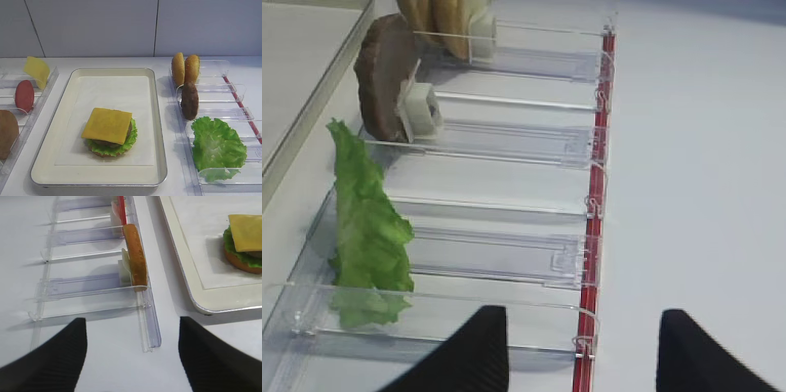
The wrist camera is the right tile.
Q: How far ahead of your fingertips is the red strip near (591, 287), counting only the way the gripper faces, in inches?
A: Approximately 7.3 in.
